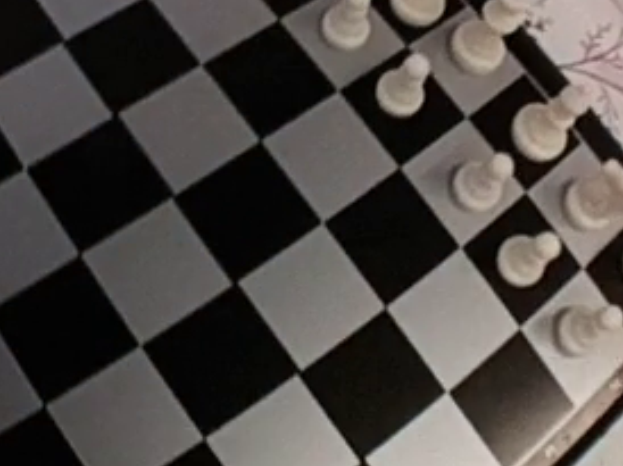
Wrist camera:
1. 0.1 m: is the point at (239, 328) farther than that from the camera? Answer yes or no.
Yes.
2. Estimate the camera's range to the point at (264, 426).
From the viewpoint of this photo, the point at (264, 426) is 0.212 m away.
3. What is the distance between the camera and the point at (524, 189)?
Judging by eye, the point at (524, 189) is 0.250 m from the camera.
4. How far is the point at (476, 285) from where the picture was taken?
From the lens, the point at (476, 285) is about 0.237 m away.
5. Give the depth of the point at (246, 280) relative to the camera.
The camera's distance to the point at (246, 280) comes out to 0.223 m.
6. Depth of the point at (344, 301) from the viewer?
The point at (344, 301) sits 0.227 m from the camera.
